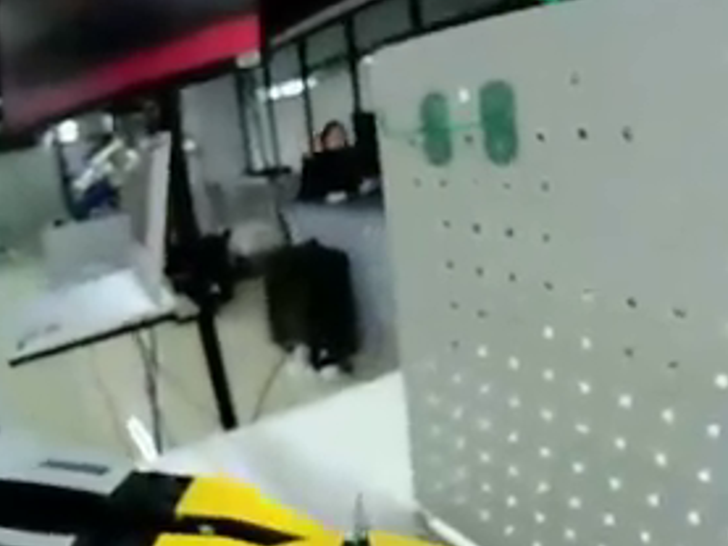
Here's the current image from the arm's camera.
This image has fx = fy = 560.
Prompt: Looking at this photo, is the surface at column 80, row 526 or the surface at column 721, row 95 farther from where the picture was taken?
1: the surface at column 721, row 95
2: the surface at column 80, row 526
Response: 1

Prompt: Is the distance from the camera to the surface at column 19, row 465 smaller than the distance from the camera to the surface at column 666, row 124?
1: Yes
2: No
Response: 1

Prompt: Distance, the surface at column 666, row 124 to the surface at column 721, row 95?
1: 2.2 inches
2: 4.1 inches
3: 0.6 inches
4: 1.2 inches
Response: 4

